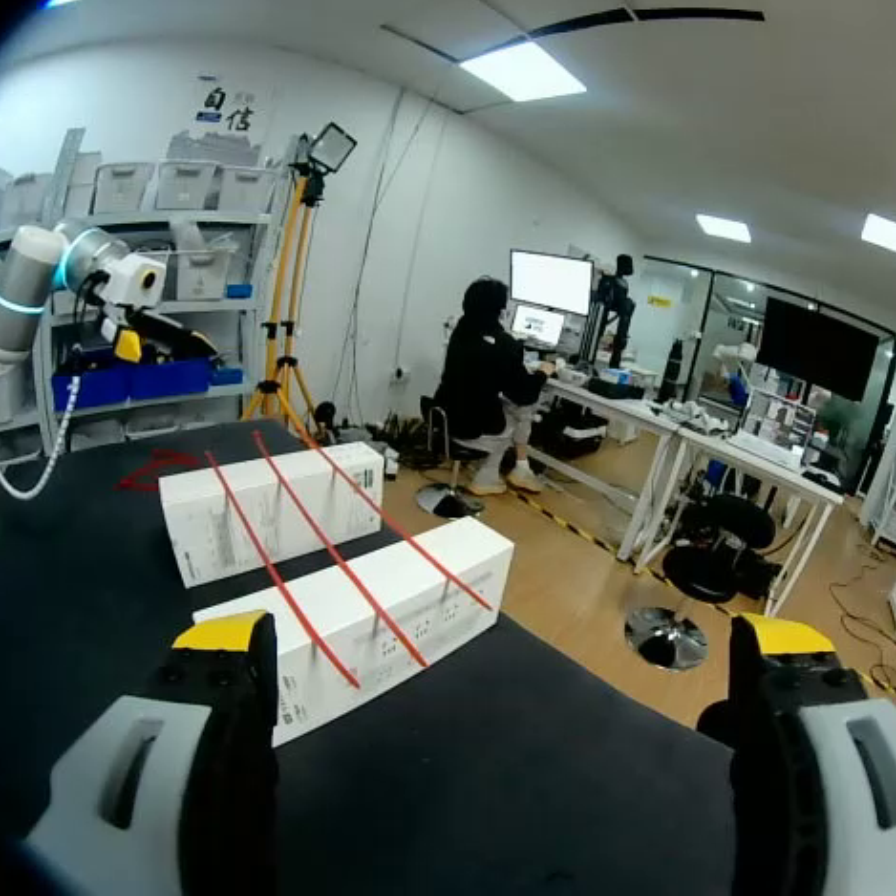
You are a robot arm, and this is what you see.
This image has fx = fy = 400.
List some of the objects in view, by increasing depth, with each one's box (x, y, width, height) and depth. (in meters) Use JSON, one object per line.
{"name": "white cardboard box", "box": [193, 518, 321, 229], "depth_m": 0.309}
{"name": "white cardboard box", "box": [159, 443, 225, 144], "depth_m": 0.334}
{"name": "black stool", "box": [625, 495, 151, 176], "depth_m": 1.194}
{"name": "white plastic bin", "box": [218, 166, 61, 48], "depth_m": 1.290}
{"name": "black monitor", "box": [757, 298, 122, 103], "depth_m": 1.485}
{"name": "white desk", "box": [529, 378, 149, 184], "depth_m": 1.772}
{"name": "black stool", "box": [416, 395, 71, 125], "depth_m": 2.178}
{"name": "white computer monitor", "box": [510, 250, 82, 65], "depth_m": 2.351}
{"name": "white computer monitor", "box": [512, 304, 53, 44], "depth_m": 2.562}

